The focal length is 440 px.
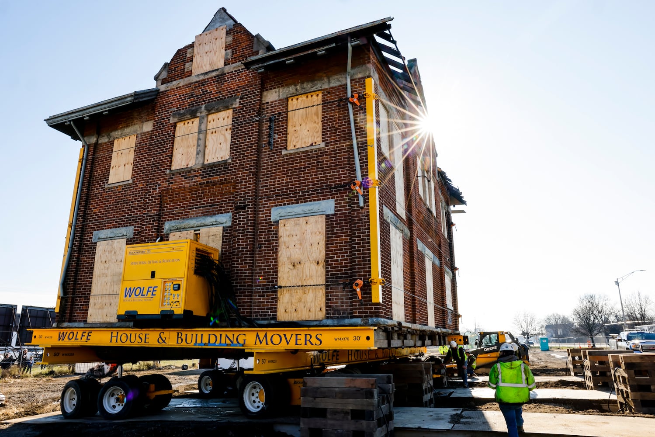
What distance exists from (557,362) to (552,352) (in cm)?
2485

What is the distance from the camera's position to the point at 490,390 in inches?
560

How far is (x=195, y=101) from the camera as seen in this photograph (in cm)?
1329

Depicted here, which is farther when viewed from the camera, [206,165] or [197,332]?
[206,165]

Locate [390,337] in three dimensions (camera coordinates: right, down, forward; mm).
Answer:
(1421, 2661, 9789)

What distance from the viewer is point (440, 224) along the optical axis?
797 inches

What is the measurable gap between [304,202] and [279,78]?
3.84 metres

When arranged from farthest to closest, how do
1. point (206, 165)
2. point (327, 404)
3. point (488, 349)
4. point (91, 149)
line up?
1. point (488, 349)
2. point (91, 149)
3. point (206, 165)
4. point (327, 404)

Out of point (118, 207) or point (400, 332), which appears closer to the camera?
point (400, 332)

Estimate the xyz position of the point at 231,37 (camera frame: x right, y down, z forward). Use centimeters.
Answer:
(-293, -552, 1330)

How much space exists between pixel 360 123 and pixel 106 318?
9.10 m

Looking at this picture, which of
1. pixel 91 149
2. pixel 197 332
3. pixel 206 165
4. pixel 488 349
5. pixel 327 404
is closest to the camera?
pixel 327 404

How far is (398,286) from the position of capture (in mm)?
11414

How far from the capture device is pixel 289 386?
9.60 meters

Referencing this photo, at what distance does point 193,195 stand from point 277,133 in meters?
3.03

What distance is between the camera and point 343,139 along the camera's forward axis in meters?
10.7

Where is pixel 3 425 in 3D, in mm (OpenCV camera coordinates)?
(-7695, 4921, 10359)

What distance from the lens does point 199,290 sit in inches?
400

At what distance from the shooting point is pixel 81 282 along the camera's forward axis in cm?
1339

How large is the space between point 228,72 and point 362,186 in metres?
5.92

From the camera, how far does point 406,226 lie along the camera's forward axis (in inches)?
523

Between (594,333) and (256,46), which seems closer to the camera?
(256,46)

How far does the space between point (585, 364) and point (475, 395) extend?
15.9ft
